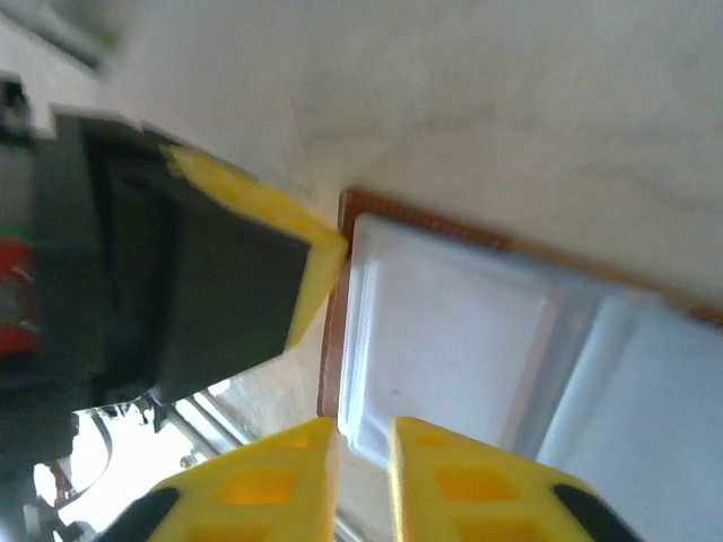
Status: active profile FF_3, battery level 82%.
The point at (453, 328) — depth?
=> 13.5 centimeters
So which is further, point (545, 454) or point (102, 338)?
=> Point (545, 454)
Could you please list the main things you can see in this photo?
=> I can see yellow gripper fingers, a dark device with yellow edging, pale translucent plastic containers on a brown base, and a light-coloured surface.
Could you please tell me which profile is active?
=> The active profile is FF_3.
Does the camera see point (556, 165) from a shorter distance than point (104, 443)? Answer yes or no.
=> Yes
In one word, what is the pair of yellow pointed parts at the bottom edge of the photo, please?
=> Gripper
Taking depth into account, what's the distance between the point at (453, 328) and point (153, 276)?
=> 8.5 centimeters
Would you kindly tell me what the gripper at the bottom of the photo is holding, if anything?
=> The gripper doesn't appear to be holding anything.
